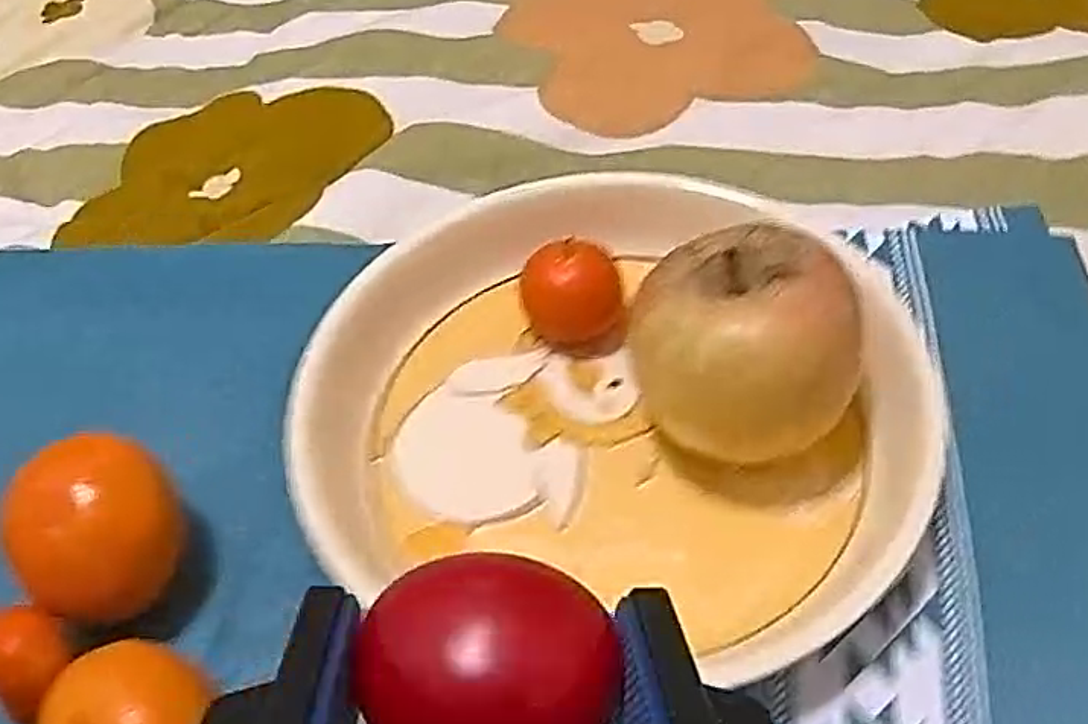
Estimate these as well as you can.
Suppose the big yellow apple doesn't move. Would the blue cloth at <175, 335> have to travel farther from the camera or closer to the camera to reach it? closer
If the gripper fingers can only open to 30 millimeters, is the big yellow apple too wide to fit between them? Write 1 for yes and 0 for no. 1
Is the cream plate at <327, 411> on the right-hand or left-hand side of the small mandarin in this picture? left
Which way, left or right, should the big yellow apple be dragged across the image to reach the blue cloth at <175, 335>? left
